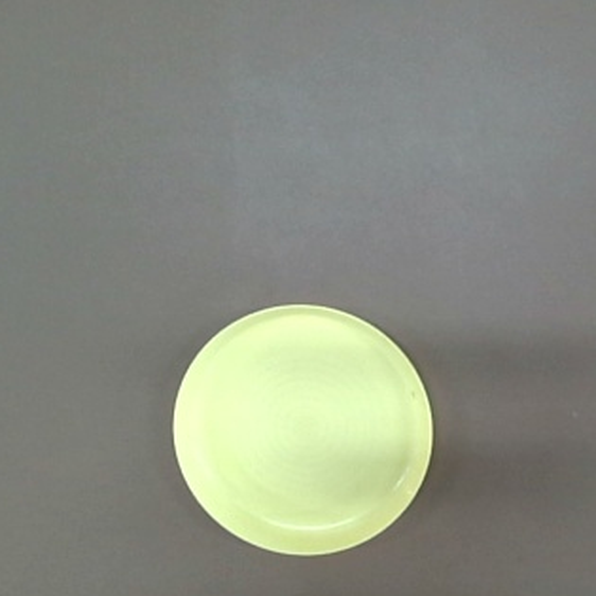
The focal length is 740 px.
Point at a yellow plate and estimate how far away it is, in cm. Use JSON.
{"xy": [301, 407], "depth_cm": 53.7}
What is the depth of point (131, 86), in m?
0.50
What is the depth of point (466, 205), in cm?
51.3
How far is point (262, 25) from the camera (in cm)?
49.3
